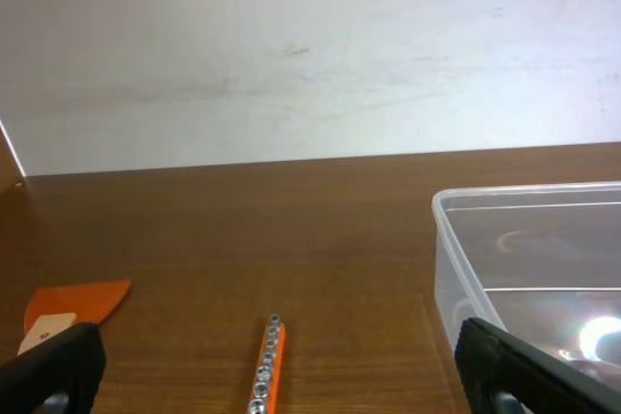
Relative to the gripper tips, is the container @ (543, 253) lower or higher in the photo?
In the photo, the container @ (543, 253) appears higher than the gripper tips.
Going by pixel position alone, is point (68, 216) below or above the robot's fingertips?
Point (68, 216) appears above the robot's fingertips in the shot.
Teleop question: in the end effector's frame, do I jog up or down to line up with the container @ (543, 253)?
Go down.
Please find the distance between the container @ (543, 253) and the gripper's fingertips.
Distance is 0.31 meters.
